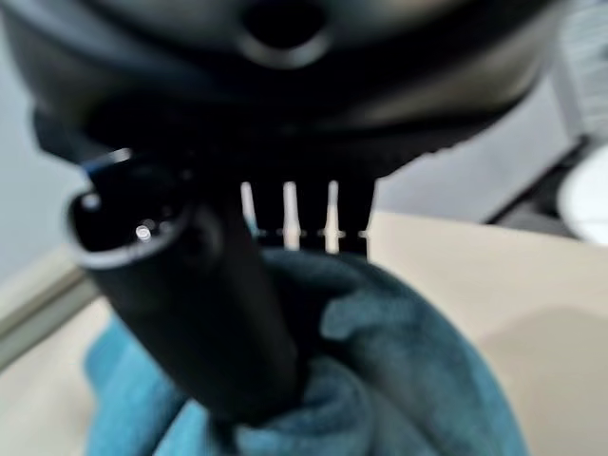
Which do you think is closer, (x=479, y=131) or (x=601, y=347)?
(x=479, y=131)

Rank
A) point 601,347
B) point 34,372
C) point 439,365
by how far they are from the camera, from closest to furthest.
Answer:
point 439,365 < point 601,347 < point 34,372

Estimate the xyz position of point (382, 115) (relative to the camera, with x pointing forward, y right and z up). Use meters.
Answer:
(0.056, 0.015, 0.024)

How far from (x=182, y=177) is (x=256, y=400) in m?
0.051

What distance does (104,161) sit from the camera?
5.2 centimetres

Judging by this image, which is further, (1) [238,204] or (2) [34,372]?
(2) [34,372]

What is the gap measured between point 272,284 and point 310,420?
0.108ft

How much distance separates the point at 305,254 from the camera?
0.319 feet

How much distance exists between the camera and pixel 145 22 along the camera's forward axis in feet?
0.131

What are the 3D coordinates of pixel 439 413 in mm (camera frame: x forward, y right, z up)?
(74, 35, -45)

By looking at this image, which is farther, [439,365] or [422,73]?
[439,365]

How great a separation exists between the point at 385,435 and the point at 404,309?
3.3cm

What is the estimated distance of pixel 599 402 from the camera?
0.168 metres

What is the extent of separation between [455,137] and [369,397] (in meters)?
0.066

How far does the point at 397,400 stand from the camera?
7.4cm

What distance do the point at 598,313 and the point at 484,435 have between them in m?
0.205

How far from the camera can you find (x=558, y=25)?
4.9 centimetres

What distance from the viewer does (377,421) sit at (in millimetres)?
70

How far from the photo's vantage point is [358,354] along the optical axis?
80mm

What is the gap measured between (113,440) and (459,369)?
97mm

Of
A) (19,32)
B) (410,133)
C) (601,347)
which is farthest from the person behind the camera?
(601,347)

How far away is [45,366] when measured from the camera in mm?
418

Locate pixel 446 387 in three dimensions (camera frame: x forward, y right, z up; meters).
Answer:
(0.078, 0.039, -0.041)
